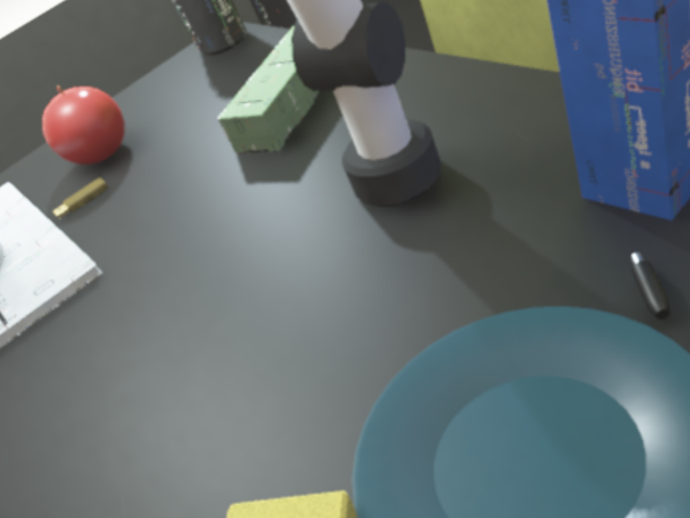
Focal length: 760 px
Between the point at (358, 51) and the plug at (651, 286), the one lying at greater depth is the point at (358, 51).
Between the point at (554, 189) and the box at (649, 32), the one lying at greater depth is the point at (554, 189).
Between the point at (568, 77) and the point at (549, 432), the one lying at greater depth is the point at (568, 77).
